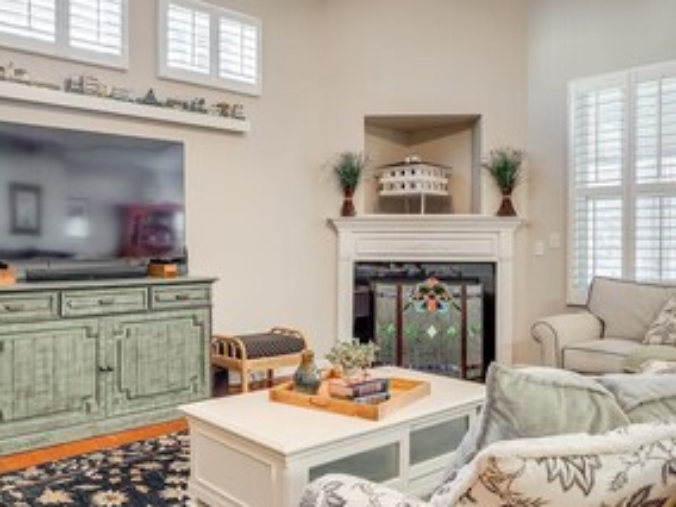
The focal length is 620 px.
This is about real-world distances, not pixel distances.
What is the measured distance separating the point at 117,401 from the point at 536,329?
279 centimetres

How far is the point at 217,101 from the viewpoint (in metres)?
4.77

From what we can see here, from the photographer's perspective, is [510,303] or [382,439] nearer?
[382,439]

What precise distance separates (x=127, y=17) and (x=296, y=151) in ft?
5.94

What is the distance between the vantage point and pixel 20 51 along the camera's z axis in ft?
11.8

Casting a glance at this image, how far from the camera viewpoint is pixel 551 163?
5.45 m

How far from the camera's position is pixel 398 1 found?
5577mm

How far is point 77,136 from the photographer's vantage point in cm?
361

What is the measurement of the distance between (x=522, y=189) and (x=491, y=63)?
114 cm

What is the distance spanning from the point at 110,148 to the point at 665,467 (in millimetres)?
3526

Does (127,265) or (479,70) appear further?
(479,70)

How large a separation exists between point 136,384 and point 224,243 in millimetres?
1474

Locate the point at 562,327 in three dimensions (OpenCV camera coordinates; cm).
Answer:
(146, 48, 437)

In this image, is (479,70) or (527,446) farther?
(479,70)

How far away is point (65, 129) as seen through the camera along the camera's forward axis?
11.7 ft

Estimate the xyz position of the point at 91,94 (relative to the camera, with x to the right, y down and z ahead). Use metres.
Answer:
(-1.64, -1.06, 3.90)

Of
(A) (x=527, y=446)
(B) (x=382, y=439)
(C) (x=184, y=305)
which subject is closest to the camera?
(A) (x=527, y=446)

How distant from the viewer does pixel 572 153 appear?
5.32 m

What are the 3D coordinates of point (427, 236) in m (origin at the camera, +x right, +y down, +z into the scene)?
(0.73, -0.15, 5.49)

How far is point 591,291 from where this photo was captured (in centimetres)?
480

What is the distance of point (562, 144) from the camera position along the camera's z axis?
5377mm

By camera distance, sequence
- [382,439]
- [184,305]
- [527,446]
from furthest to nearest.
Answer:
[184,305] > [382,439] > [527,446]

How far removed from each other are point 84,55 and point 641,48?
410cm
